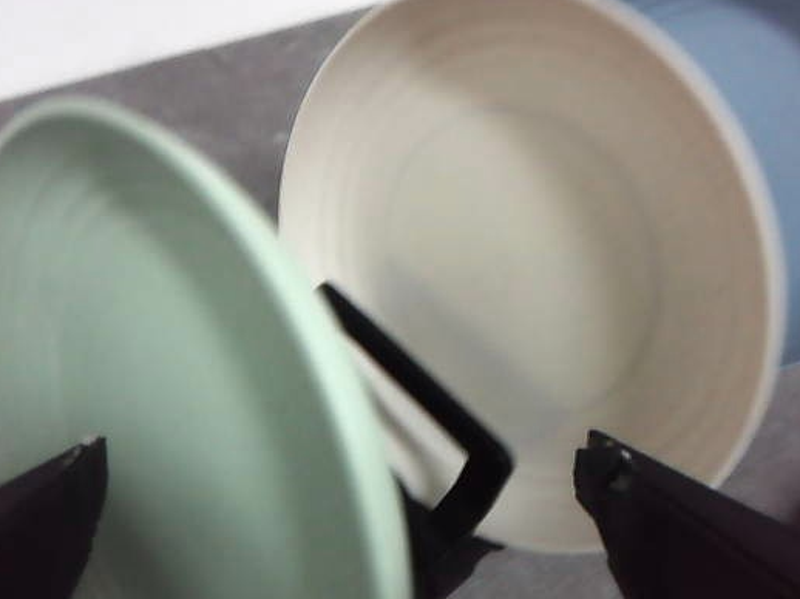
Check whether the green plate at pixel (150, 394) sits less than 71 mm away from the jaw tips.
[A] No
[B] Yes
A

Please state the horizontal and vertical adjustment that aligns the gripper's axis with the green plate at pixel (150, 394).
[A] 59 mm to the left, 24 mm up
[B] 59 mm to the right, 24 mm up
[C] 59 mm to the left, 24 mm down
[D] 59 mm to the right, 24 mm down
C

